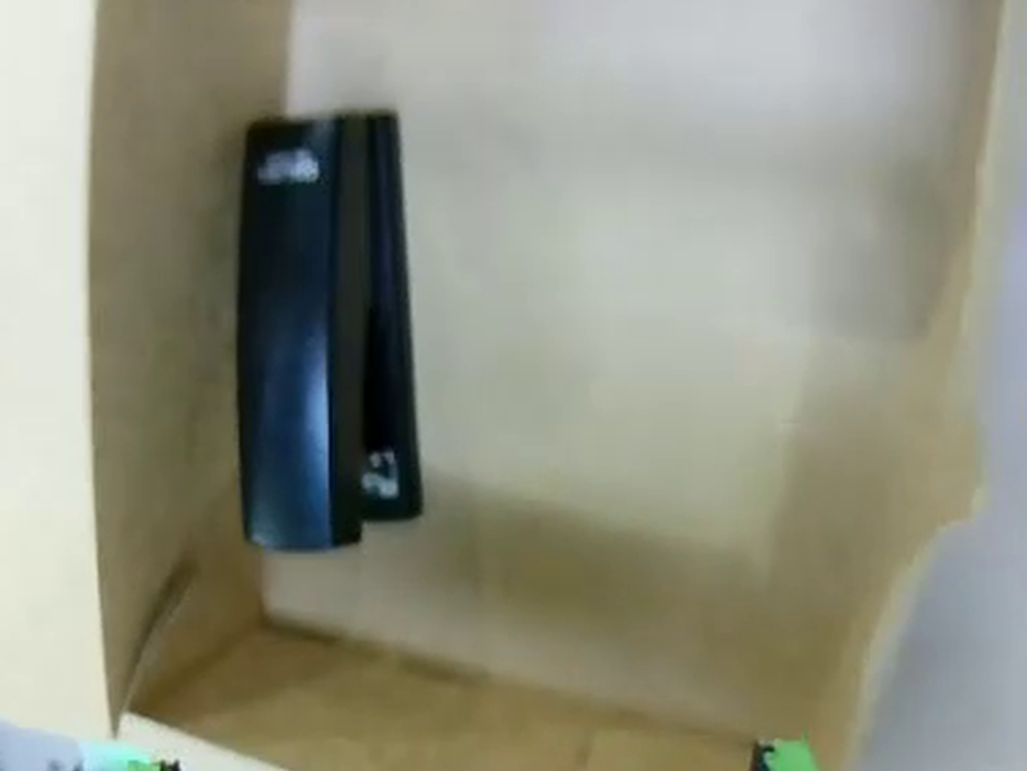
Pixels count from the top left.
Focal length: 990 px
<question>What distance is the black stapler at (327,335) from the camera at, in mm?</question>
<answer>Depth: 240 millimeters.</answer>
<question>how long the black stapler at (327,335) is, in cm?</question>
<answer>10.8 centimeters or so.</answer>
